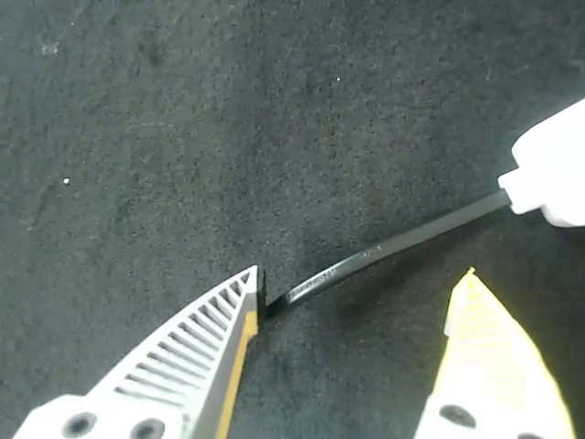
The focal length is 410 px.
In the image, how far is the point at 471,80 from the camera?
123 mm

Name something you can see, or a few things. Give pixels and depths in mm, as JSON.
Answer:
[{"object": "socket", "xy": [558, 175], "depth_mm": 104}]

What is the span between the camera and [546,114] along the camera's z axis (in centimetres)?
11.7

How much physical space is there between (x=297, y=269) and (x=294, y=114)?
0.165 feet

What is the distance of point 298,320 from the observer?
0.435 feet

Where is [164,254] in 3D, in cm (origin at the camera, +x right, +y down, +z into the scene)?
(-4.1, 1.4, 14.6)

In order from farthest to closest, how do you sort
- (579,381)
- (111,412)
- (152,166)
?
1. (152,166)
2. (579,381)
3. (111,412)

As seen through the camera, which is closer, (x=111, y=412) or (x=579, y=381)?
(x=111, y=412)

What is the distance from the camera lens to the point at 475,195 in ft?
0.399

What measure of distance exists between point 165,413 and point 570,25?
0.142 m

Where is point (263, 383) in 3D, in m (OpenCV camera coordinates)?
(-0.006, 0.055, 0.135)

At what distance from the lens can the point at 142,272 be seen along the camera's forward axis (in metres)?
0.149

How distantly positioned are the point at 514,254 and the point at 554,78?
0.168ft

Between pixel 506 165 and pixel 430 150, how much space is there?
0.021 m

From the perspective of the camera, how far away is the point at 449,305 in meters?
0.122

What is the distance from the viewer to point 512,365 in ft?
0.278

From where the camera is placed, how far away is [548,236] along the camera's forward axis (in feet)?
0.382

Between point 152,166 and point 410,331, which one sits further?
point 152,166
